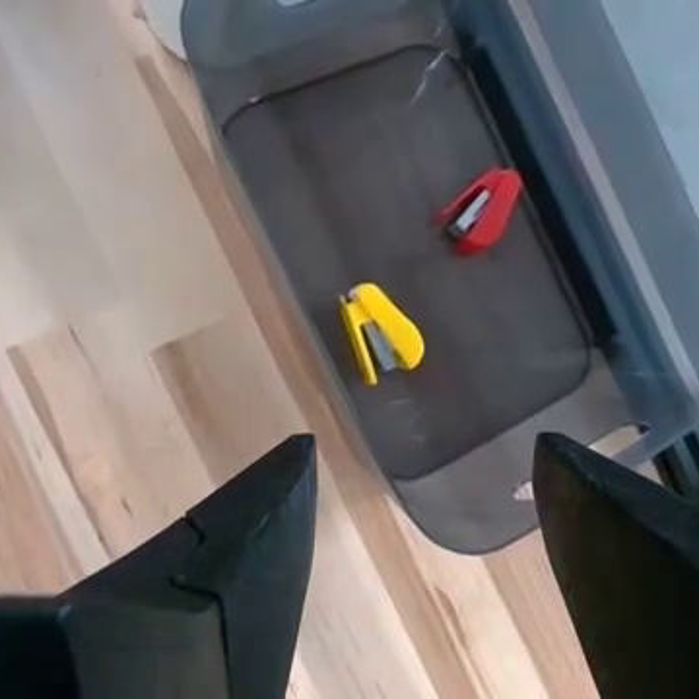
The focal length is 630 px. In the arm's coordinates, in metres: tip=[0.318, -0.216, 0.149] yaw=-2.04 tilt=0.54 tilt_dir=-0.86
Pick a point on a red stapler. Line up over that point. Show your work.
Red stapler: at (480, 204)
Where the gripper would land: (317, 443)
Offset right in the picture ≈ 0.065 m
Offset up in the picture ≈ 0.100 m
Picture right, in the arm's axes = (cos(yaw), sin(yaw)) = (cos(-2.04), sin(-2.04)) = (-0.452, -0.892)
Picture up, in the arm's axes = (-sin(yaw), cos(yaw)) = (0.892, -0.452)
Move = offset right × picture right + offset up × picture up = 0.065 × (-0.452, -0.892) + 0.100 × (0.892, -0.452) = (0.060, -0.103) m
Goal = tip + move = (0.318, -0.216) + (0.060, -0.103) = (0.378, -0.319) m
Distance to move = √(0.060² + (-0.103)²) = 0.119 m
Lined up before moving (within 0.02 m)? 0.119 ≥ 0.02, so no
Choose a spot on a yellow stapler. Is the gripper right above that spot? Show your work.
Yellow stapler: at (377, 332)
Where the gripper would land: (317, 443)
Offset right in the picture ≈ 0.020 m
Offset up in the picture ≈ 0.044 m
Picture right, in the arm's axes = (cos(yaw), sin(yaw)) = (cos(-2.04), sin(-2.04)) = (-0.452, -0.892)
Picture up, in the arm's axes = (-sin(yaw), cos(yaw)) = (0.892, -0.452)
Move = offset right × picture right + offset up × picture up = 0.020 × (-0.452, -0.892) + 0.044 × (0.892, -0.452) = (0.030, -0.038) m
Goal = tip + move = (0.318, -0.216) + (0.030, -0.038) = (0.348, -0.254) m
Distance to move = √(0.030² + (-0.038)²) = 0.048 m
Lined up (within 0.02 m)? 0.048 ≥ 0.02, so no
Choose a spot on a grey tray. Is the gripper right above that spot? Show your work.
Grey tray: at (519, 389)
Where the gripper would land: (317, 443)
Offset right in the picture ≈ 0.091 m
Offset up in the picture ≈ 0.024 m
Picture right, in the arm's axes = (cos(yaw), sin(yaw)) = (cos(-2.04), sin(-2.04)) = (-0.452, -0.892)
Picture up, in the arm's axes = (-sin(yaw), cos(yaw)) = (0.892, -0.452)
Move = offset right × picture right + offset up × picture up = 0.091 × (-0.452, -0.892) + 0.024 × (0.892, -0.452) = (-0.020, -0.092) m
Goal = tip + move = (0.318, -0.216) + (-0.020, -0.092) = (0.298, -0.308) m
Distance to move = √((-0.020)² + (-0.092)²) = 0.094 m
Lined up (within 0.02 m)? 0.094 ≥ 0.02, so no
